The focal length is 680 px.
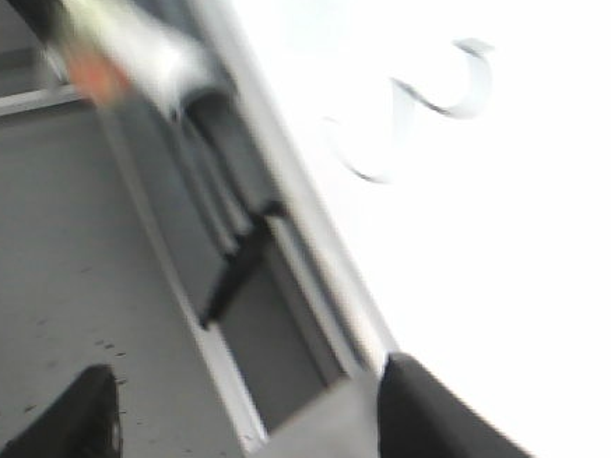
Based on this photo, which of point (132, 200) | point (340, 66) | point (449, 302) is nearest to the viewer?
point (449, 302)

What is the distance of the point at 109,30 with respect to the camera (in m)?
0.185

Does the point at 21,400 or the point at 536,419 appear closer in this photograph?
the point at 536,419

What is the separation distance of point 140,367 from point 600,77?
953 millimetres

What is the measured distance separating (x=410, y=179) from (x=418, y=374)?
0.259 m

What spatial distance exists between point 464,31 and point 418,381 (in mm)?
272

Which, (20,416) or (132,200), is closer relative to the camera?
(20,416)

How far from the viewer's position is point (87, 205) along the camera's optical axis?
121.4 centimetres

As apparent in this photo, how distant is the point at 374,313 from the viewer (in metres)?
0.371

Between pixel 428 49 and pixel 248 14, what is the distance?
0.413ft

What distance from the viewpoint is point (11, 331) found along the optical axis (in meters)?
1.082

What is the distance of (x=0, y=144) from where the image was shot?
121.7 cm

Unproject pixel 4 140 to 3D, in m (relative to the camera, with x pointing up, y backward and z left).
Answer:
(0.163, -1.222, 0.551)

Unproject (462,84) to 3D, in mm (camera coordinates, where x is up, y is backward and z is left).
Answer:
(70, -340, -76)

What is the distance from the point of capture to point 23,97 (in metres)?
1.218

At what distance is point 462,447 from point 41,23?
18.1 centimetres

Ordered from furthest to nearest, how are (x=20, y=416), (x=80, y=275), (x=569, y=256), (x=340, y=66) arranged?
(x=80, y=275) → (x=20, y=416) → (x=340, y=66) → (x=569, y=256)

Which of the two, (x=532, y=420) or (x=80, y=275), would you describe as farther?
(x=80, y=275)

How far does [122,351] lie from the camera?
3.679 ft

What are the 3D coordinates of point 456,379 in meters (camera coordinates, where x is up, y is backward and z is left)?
(-0.074, -0.346, -0.074)

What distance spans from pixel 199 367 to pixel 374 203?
33.28 inches

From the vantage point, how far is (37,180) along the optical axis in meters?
1.208

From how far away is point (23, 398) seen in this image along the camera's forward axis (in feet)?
3.417
